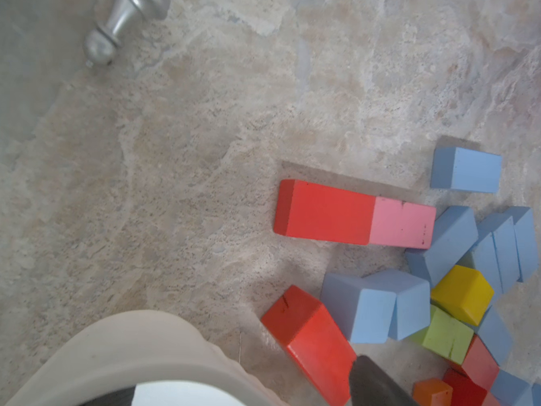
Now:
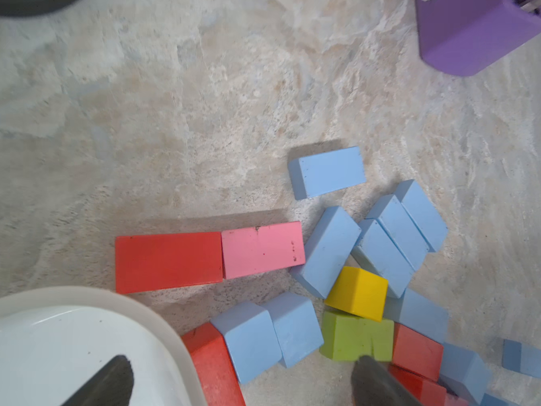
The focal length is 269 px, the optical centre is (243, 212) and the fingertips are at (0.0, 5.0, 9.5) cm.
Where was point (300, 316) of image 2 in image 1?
[416, 296]
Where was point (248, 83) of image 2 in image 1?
[429, 55]
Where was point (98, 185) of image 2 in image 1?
[288, 103]
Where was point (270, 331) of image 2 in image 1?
[392, 301]
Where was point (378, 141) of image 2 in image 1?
[507, 159]
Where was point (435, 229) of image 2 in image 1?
[530, 262]
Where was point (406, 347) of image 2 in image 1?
[474, 358]
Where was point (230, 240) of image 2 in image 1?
[381, 206]
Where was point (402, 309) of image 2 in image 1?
[482, 323]
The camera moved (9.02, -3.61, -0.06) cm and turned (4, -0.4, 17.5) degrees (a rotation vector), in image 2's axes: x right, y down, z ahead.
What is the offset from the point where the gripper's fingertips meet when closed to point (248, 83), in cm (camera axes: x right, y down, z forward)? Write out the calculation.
Same point in image 1: (429, 55)
Lens distortion: small
Corrected for the turn = (429, 55) rotated by (-4, 0.4, -17.5) degrees = (373, 32)
Shift in x = 373 - 248 = 125 px
Pixels from centre = 373 - 243 = 130 px
Depth = (focal length * move right - pixels from centre * move ahead) / shift = (269 * 9.02 - 130 * (-0.06)) / 125 = (2426.38 - (-7.8)) / 125 = 2434.18 / 125 = 19.5 cm
Right of the camera ≈ 0.3 cm
Down from the camera ≈ -8.7 cm
From the fingertips = (right, down, depth) - fingertips = (0.3, -8.7, 19.5) - (0.0, 5.0, 9.5) = (0.3, -13.7, 10.0) cm
Between the fingers? no
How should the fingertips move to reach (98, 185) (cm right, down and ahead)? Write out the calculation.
Same point in image 1: (288, 103)
Lens distortion: small
Corrected for the turn = (288, 103) rotated by (-4, 0.4, -17.5) degrees = (258, 116)
Shift in x = 258 - 98 = 160 px
Pixels from centre = 258 - 243 = 15 px
Depth = (focal length * move right - pixels from centre * move ahead) / shift = (269 * 9.02 - 15 * (-0.06)) / 160 = (2426.38 - (-0.9)) / 160 = 2427.28 / 160 = 15.2 cm
Right of the camera = (x - centre x) * depth / focal length = (98 - 243) * 15.2 / 269 = -8.2 cm
Down from the camera = (y - centre y) * depth / focal length = (185 - 212) * 15.2 / 269 = -1.5 cm
From the fingertips = (right, down, depth) - fingertips = (-8.2, -1.5, 15.2) - (0.0, 5.0, 9.5) = (-8.2, -6.5, 5.7) cm
Between the fingers? no
